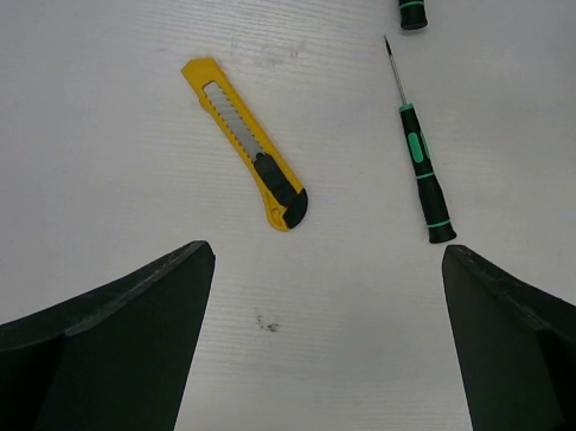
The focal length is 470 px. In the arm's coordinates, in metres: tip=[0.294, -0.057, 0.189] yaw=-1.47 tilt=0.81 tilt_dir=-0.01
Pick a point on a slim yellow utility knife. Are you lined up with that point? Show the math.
Slim yellow utility knife: pixel (283, 193)
Going straight down, the gripper lands at: (307, 204)
Gap right in the image: about -0.015 m
Gap up in the image: about 0.009 m
Image right, in the arm's axes = (cos(yaw), sin(yaw)) = (cos(-1.47), sin(-1.47)) = (0.101, -0.995)
Image up, in the arm's axes = (-sin(yaw), cos(yaw)) = (0.995, 0.101)
Move = gap right * image right + gap up * image up = -0.015 * (0.101, -0.995) + 0.009 * (0.995, 0.101) = (0.007, 0.016) m
Goal = tip + move = (0.294, -0.057) + (0.007, 0.016) = (0.301, -0.041) m
Length of the move = sqrt(0.007^2 + 0.016^2) = 0.017 m
Lined up (within 0.02 m)? 0.017 < 0.02, so yes
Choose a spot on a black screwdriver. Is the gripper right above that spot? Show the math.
Black screwdriver: pixel (432, 193)
Going straight down, the gripper lands at: (307, 204)
Gap right in the image: about 0.084 m
Gap up in the image: about 0.009 m
Image right, in the arm's axes = (cos(yaw), sin(yaw)) = (cos(-1.47), sin(-1.47)) = (0.101, -0.995)
Image up, in the arm's axes = (-sin(yaw), cos(yaw)) = (0.995, 0.101)
Move = gap right * image right + gap up * image up = 0.084 * (0.101, -0.995) + 0.009 * (0.995, 0.101) = (0.017, -0.083) m
Goal = tip + move = (0.294, -0.057) + (0.017, -0.083) = (0.311, -0.140) m
Length of the move = sqrt(0.017^2 + (-0.083)^2) = 0.085 m
Lined up (within 0.02 m)? 0.085 >= 0.02, so no
